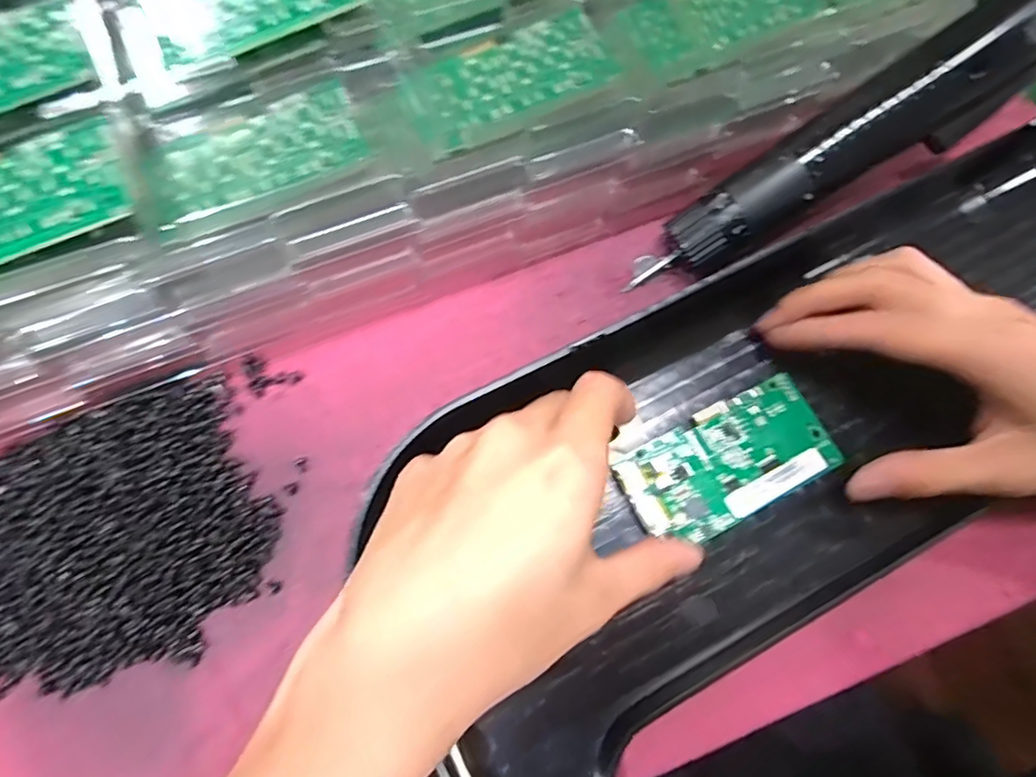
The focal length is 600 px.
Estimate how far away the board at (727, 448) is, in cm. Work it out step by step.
Endpoints: (634, 514), (813, 409)
Real size ≈ 9.2 cm
Size in the image = sqrt((813 - 634)^2 + (514 - 409)^2) = 208 px
Distance = focal length * real size / size in the image = 600 * 9.2 / 208 = 26.5 cm
